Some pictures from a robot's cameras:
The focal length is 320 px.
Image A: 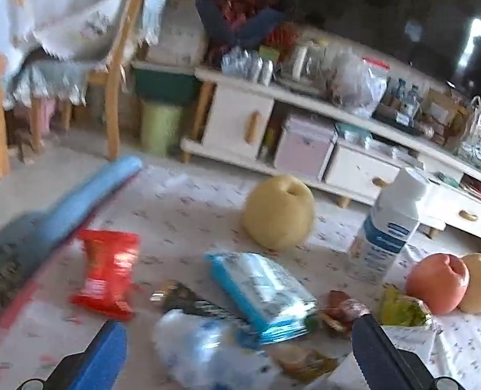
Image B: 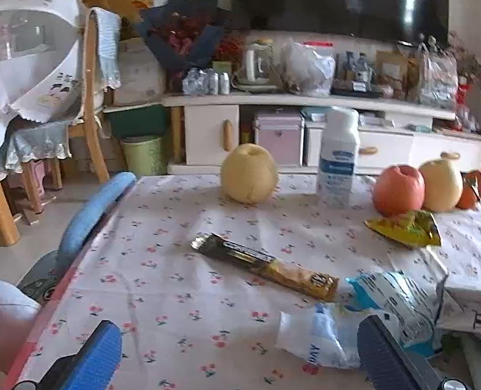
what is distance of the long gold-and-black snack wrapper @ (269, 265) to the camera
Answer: 30.7 centimeters
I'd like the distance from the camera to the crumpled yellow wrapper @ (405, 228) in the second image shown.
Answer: 33.3 centimeters
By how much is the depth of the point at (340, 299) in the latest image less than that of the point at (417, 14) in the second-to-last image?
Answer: 91.2 centimeters
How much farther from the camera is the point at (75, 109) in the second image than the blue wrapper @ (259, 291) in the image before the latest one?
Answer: 100.6 centimeters
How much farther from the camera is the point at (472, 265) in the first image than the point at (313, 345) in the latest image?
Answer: 11.7 centimeters
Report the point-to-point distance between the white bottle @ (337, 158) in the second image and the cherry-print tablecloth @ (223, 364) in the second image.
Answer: 29.5 centimeters
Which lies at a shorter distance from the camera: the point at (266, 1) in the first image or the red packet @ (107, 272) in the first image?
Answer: the red packet @ (107, 272) in the first image
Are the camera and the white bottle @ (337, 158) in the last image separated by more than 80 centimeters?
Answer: no
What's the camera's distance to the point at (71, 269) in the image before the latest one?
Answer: 25.3 centimeters
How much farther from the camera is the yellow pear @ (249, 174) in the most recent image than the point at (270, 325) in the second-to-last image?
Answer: 20.0 centimeters
